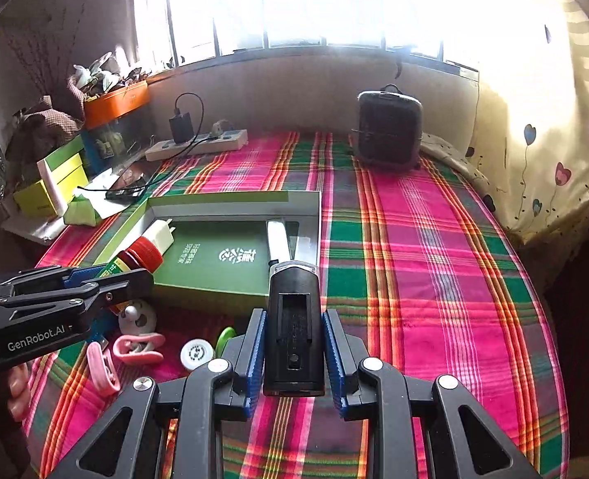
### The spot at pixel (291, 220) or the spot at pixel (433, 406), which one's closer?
spot at pixel (433, 406)

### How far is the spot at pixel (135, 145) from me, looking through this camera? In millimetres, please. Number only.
610

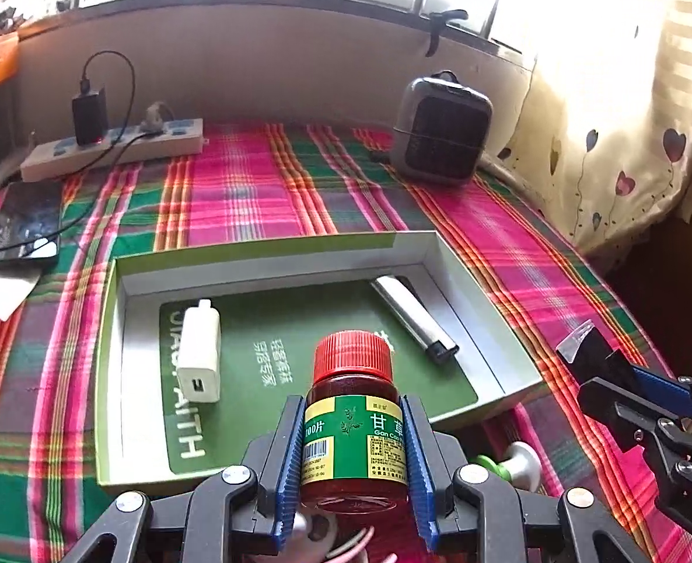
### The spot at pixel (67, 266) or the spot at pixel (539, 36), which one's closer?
spot at pixel (67, 266)

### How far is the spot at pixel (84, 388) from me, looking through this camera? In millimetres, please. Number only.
162

